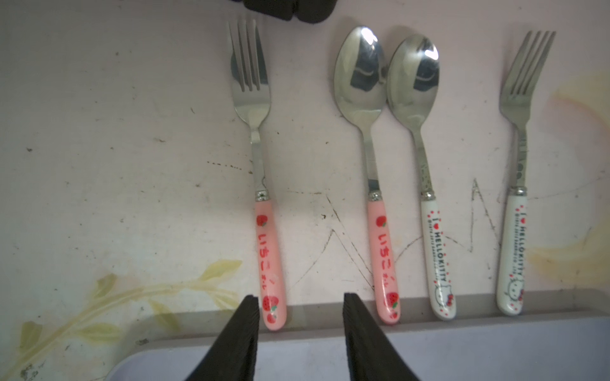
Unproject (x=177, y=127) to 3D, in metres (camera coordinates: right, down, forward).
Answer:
(-0.079, -0.035, 0.136)

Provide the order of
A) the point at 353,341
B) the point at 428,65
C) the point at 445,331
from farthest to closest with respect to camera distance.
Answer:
the point at 445,331
the point at 428,65
the point at 353,341

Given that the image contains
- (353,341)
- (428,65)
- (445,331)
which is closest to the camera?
(353,341)

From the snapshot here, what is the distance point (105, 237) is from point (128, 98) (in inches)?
3.32

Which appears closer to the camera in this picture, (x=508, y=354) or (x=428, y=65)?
(x=428, y=65)

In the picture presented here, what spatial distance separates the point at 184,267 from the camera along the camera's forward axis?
143 mm

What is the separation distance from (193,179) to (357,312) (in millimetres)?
119

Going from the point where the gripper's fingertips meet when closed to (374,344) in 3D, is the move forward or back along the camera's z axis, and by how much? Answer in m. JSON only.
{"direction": "back", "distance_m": 0.029}

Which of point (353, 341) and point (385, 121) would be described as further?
point (385, 121)

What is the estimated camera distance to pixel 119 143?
134mm

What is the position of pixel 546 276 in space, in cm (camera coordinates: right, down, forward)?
(18.6, 6.4, 16.2)

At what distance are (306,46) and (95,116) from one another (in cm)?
13.8

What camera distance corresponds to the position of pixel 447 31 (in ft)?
0.466

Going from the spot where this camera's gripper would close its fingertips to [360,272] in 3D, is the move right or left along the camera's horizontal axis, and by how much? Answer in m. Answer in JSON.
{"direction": "right", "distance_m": 0.042}

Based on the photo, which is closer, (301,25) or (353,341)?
(353,341)

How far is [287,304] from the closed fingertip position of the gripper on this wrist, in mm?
63

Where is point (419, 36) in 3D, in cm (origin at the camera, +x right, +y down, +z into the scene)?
(7.0, -8.3, 12.7)

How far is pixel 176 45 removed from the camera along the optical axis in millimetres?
132

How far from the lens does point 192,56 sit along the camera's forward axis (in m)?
0.133

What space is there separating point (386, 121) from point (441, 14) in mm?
74

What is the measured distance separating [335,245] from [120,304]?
0.148m

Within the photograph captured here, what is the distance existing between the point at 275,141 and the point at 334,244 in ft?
0.255

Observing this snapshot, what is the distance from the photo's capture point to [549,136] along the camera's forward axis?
0.501ft

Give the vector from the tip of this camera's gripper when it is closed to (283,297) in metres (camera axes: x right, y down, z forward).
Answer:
(-0.012, 0.018, 0.046)

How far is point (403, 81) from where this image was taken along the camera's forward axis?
132mm

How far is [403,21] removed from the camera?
0.459 feet

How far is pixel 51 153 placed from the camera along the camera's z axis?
0.132 meters
